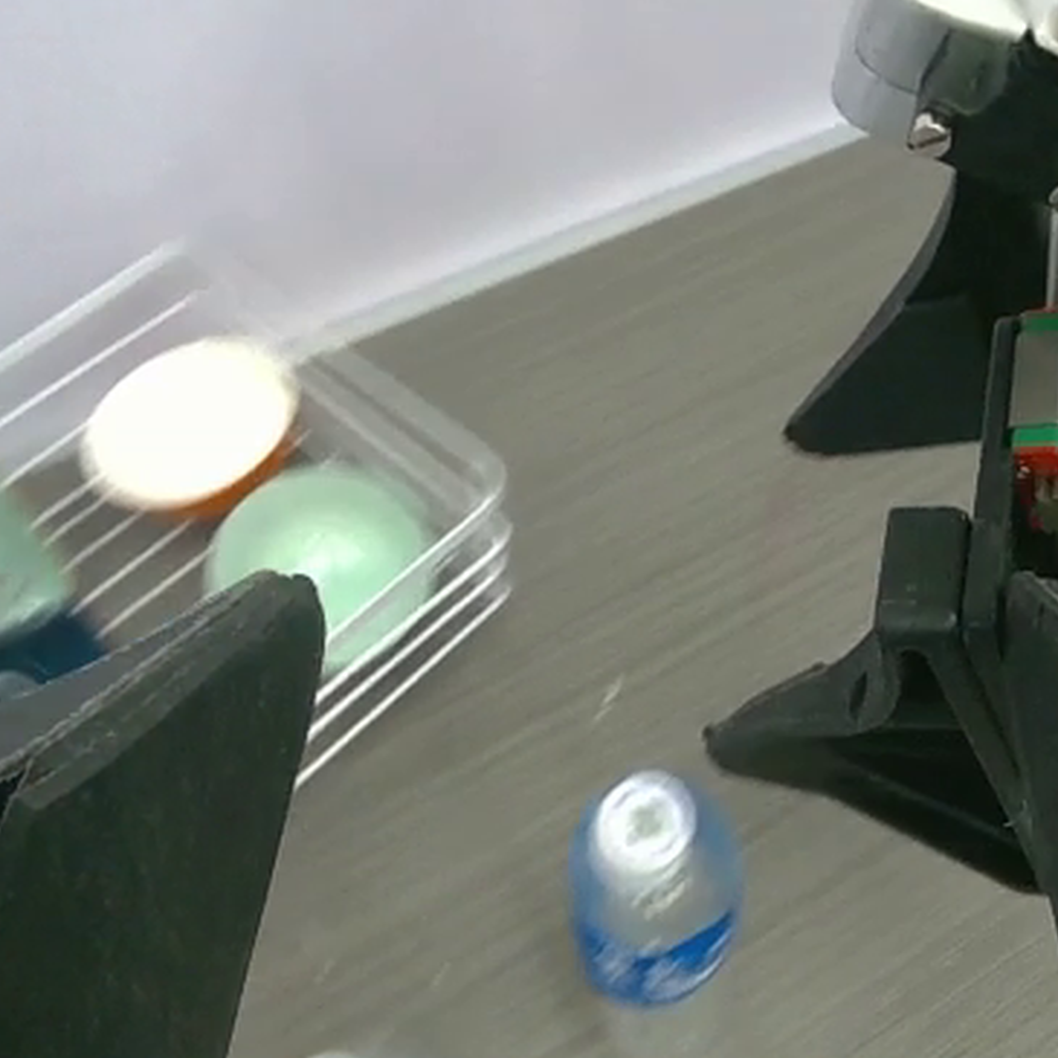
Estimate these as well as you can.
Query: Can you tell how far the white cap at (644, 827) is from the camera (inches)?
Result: 14 in
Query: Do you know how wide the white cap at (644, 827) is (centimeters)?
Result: 3 cm
